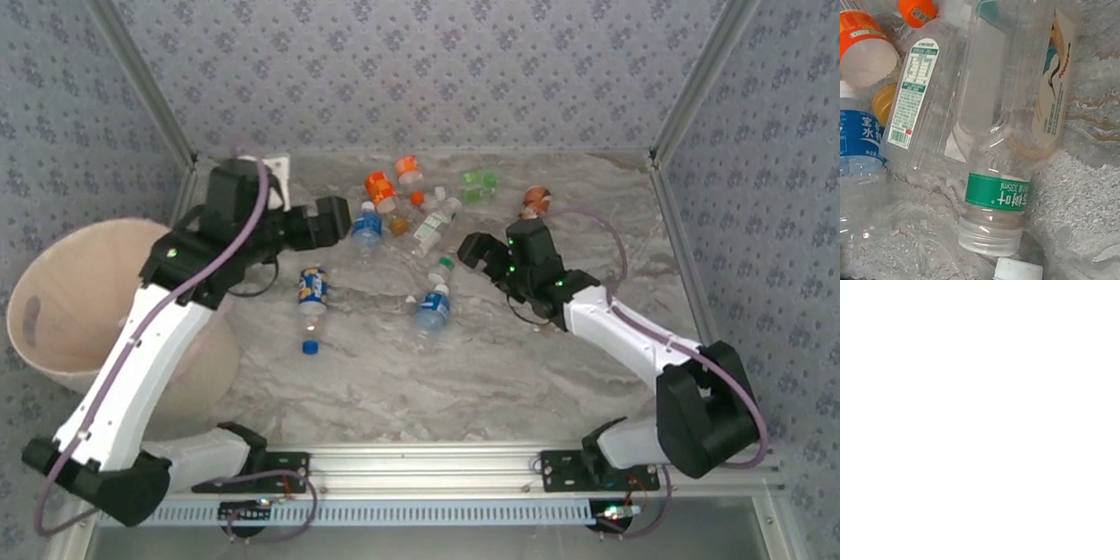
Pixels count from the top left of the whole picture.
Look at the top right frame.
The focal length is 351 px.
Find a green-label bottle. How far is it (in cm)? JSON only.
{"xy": [997, 193], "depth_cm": 20.7}
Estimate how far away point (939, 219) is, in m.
0.300
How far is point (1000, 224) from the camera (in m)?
0.210
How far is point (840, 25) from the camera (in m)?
0.328
